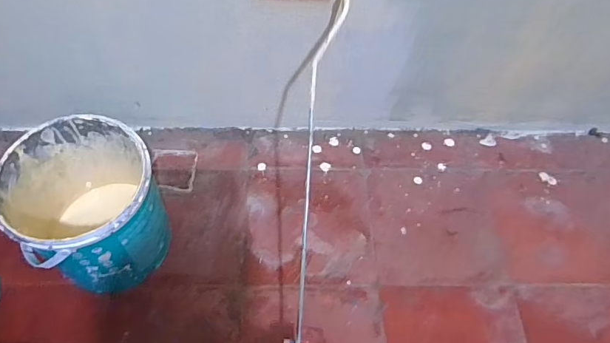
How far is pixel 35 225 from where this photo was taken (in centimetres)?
56.9

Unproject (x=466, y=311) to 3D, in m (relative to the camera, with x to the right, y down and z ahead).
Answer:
(0.232, 0.204, 0.652)

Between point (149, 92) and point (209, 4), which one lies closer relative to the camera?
point (209, 4)

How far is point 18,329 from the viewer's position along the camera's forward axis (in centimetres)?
57.4

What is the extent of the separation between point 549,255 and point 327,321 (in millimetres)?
370

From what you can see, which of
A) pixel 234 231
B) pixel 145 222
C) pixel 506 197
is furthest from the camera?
pixel 506 197

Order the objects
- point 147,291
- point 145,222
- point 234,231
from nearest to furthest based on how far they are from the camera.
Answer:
point 145,222
point 147,291
point 234,231

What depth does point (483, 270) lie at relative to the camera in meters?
0.700

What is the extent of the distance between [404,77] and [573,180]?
363 millimetres

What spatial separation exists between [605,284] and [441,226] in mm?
244

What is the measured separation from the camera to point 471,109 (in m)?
0.792

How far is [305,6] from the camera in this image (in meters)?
0.587

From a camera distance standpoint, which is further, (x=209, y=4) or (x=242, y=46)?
(x=242, y=46)

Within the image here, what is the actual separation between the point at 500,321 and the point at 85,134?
0.652 meters

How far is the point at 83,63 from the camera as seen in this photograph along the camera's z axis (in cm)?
66.3

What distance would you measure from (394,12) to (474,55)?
0.156 meters

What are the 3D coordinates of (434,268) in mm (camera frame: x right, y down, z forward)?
(201, 153, 699)

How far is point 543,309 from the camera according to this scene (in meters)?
0.667

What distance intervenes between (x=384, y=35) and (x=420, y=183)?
26.7 centimetres

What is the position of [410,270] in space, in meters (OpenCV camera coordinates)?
(0.163, 0.155, 0.695)

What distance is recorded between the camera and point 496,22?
63.5 centimetres

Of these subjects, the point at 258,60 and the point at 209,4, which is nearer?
the point at 209,4

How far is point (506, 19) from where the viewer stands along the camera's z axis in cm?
63.1
